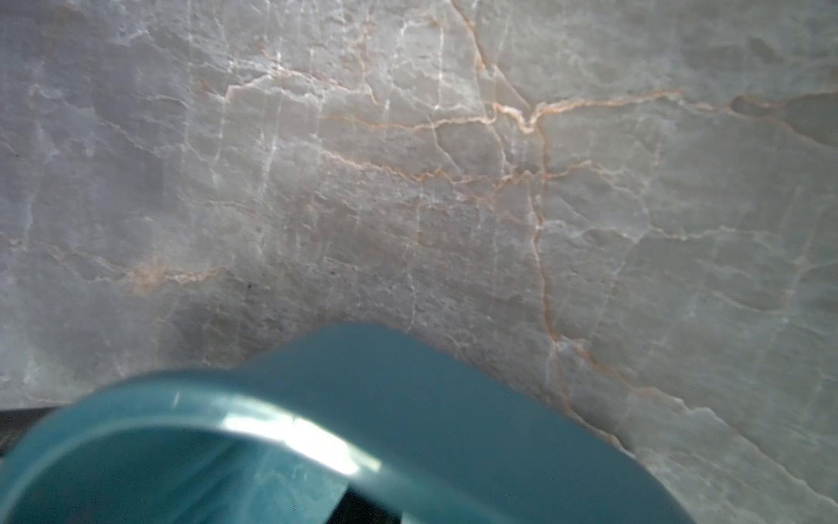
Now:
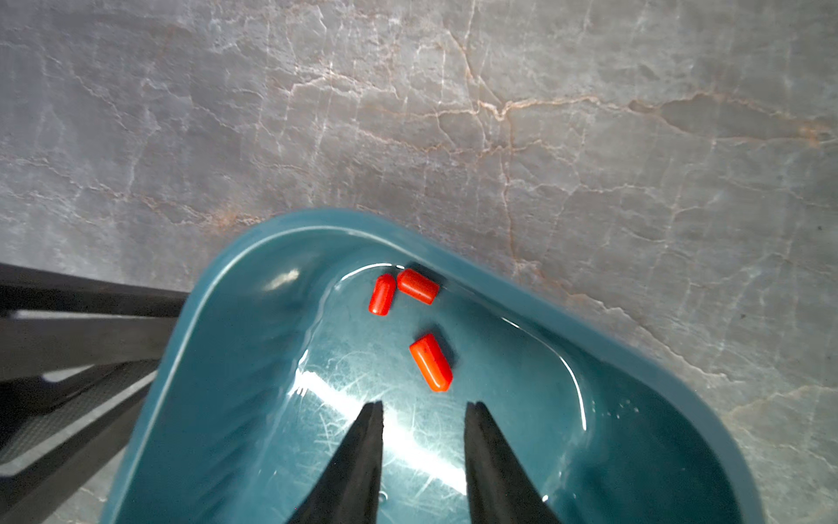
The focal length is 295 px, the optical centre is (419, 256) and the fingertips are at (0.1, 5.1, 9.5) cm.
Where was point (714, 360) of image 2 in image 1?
out of view
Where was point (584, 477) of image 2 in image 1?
out of view
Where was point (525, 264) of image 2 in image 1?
[567, 343]
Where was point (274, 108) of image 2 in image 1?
[204, 122]
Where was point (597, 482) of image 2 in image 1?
out of view
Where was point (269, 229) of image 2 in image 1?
[101, 412]
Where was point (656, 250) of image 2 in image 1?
[770, 326]
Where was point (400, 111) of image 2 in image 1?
[379, 121]
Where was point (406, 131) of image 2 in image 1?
[389, 151]
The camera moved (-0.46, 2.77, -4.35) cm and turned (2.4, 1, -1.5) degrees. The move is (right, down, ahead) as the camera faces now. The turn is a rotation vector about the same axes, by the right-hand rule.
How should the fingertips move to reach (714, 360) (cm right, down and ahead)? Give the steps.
In image 1: out of view, so can't triangulate
Depth ≈ 12.8 cm
Right of the camera ≈ 12.9 cm
Down from the camera ≈ 4.3 cm
Offset = (right, down, depth) − fingertips = (12.9, 4.3, 12.8) − (0.1, 5.1, 9.5) = (12.8, -0.8, 3.3) cm
Would closing now pinch that exact spot? no
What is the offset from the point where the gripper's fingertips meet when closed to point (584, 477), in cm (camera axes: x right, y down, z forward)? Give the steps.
In image 1: out of view, so can't triangulate
Depth ≈ 13.0 cm
Right of the camera ≈ 7.3 cm
Down from the camera ≈ 9.1 cm
Offset = (right, down, depth) − fingertips = (7.3, 9.1, 13.0) − (0.1, 5.1, 9.5) = (7.2, 4.0, 3.5) cm
Would closing now pinch that exact spot? no
